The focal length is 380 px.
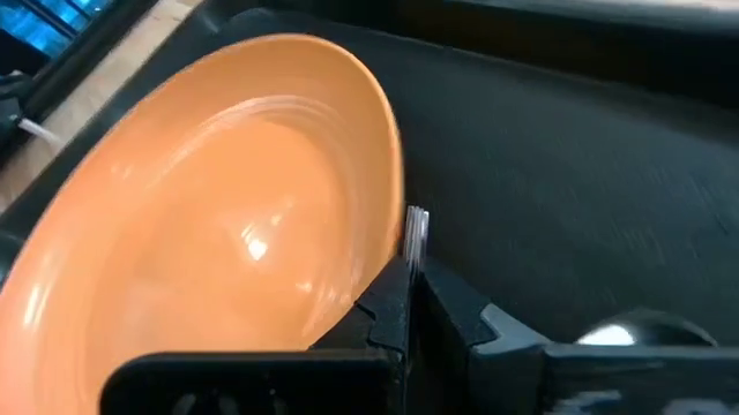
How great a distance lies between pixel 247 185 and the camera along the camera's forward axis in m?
0.213

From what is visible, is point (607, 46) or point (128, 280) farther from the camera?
point (128, 280)

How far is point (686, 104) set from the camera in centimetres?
13.5

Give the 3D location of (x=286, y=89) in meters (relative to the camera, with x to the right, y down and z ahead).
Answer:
(-0.052, -0.069, 0.215)

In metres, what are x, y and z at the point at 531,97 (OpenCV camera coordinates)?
(0.068, -0.049, 0.164)

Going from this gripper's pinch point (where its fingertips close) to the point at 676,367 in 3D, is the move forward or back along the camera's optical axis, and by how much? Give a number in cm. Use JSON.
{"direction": "back", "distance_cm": 7.5}

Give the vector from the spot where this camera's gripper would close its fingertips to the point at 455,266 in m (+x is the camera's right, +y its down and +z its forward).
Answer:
(0.020, 0.004, 0.035)

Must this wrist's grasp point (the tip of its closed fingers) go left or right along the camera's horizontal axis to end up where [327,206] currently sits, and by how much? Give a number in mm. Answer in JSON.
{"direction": "left", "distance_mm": 34}

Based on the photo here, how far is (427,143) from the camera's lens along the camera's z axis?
0.582ft

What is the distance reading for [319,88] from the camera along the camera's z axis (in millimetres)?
197

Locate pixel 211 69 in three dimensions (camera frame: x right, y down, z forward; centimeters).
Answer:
(-10.5, -8.9, 23.7)

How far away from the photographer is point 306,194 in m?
0.188

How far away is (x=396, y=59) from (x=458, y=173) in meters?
0.090

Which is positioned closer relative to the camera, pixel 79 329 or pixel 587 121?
pixel 587 121

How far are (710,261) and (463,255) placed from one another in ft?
0.246

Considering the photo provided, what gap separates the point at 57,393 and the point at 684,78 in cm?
31.1

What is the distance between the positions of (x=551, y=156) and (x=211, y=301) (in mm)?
168

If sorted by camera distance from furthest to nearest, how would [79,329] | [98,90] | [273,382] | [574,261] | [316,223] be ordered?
[98,90], [79,329], [316,223], [574,261], [273,382]

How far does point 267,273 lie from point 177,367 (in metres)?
0.147

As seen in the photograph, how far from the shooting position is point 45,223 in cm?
23.8

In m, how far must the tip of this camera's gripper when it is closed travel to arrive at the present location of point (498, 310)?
0.039

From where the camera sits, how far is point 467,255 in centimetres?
14.5

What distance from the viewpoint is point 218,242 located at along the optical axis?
7.93 inches

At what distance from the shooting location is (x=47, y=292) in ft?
0.729

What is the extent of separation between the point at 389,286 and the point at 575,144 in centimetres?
10.7

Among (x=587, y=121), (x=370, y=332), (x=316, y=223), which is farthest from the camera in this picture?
(x=316, y=223)

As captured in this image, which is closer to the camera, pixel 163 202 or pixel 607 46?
pixel 607 46
